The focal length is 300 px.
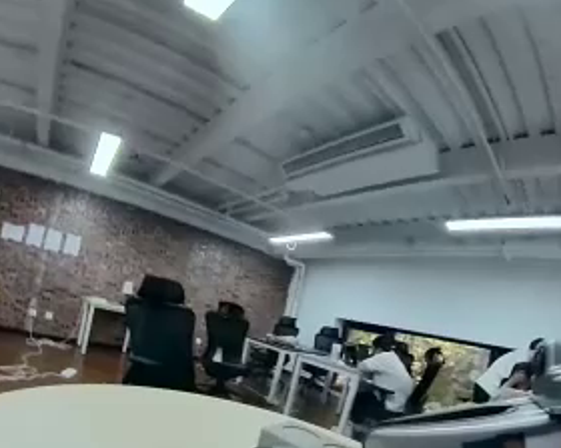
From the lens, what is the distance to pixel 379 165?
2.888m

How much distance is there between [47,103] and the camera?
237.3cm

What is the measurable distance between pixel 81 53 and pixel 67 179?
6.793 ft

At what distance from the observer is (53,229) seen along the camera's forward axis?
133.29 inches

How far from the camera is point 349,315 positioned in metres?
4.972

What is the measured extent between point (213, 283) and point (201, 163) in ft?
6.810

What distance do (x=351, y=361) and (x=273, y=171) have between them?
2505 mm

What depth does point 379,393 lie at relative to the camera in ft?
8.032

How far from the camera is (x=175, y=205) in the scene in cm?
464.6

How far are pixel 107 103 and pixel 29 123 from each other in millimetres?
1314

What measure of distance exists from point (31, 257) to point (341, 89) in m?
4.032

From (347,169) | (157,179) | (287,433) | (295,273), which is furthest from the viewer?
(295,273)

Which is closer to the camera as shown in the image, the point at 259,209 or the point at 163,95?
the point at 163,95

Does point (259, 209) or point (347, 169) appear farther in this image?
point (259, 209)

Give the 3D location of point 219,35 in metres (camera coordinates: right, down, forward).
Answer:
(-0.365, -1.395, 2.120)

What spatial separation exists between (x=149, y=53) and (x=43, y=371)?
2987 millimetres

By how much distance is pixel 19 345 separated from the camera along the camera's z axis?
2.340 metres

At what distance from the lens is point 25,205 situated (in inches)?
124.96

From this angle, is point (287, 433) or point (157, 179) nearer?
point (287, 433)

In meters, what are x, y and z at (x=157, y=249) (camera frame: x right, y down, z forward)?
(-1.890, 0.339, 4.444)

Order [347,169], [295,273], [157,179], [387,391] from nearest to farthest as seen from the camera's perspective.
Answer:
1. [387,391]
2. [347,169]
3. [157,179]
4. [295,273]

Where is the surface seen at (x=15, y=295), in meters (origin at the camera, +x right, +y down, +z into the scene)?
(-3.389, 0.760, 2.854)

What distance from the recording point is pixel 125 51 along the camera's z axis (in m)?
2.240
